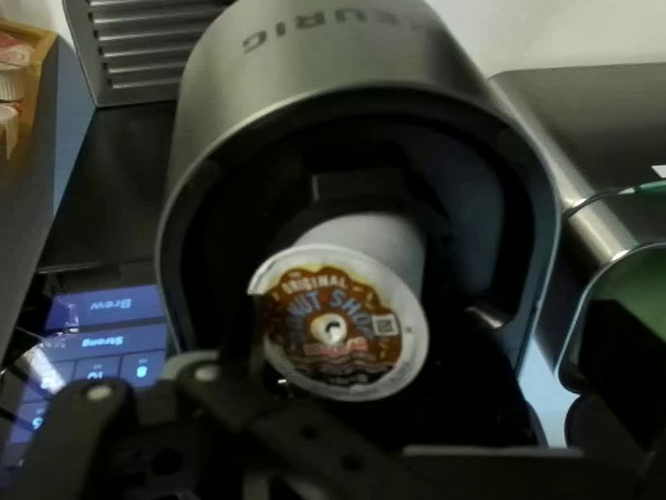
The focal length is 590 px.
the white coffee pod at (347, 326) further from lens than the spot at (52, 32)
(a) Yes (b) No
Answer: b
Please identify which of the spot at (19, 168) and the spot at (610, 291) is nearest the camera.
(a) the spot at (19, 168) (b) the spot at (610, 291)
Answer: a
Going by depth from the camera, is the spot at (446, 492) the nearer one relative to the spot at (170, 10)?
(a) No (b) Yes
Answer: b
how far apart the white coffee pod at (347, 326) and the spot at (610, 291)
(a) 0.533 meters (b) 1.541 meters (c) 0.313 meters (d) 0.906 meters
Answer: c
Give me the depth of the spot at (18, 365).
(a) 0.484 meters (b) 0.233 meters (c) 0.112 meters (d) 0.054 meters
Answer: b
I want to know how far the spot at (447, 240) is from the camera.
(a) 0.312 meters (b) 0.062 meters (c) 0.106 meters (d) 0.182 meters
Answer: d
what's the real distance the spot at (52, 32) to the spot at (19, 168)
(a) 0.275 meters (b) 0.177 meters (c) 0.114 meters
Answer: c
